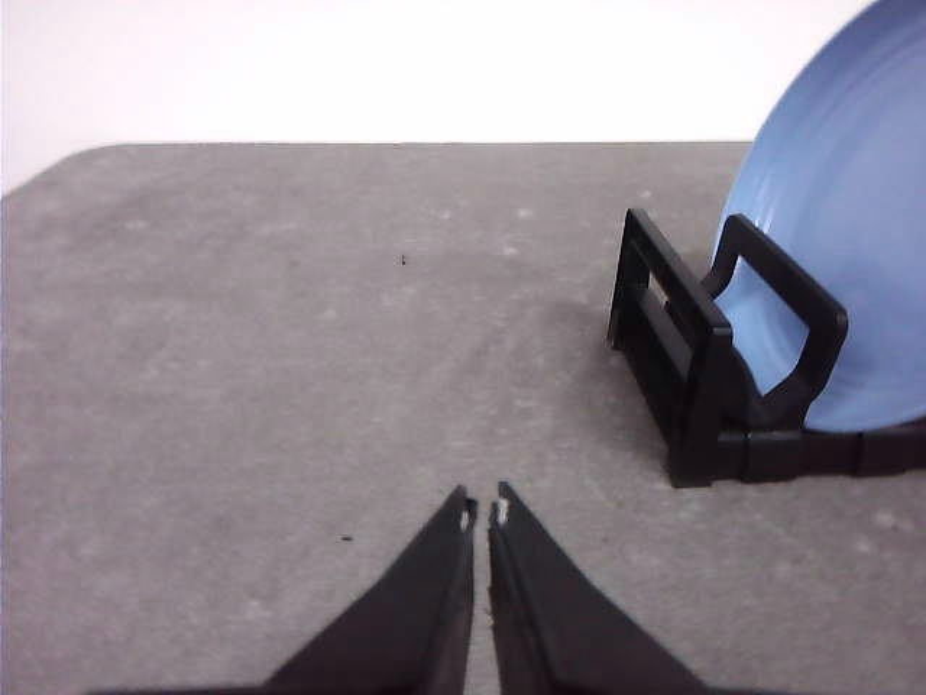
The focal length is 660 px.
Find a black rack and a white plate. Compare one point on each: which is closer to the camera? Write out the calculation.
Black rack: at (725, 430), depth ≈ 28.1 cm
White plate: at (831, 180), depth ≈ 33.4 cm
Comparison: 28.1 < 33.4
Answer: black rack
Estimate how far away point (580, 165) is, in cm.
64.7
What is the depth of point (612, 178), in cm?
61.4
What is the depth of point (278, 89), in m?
0.67
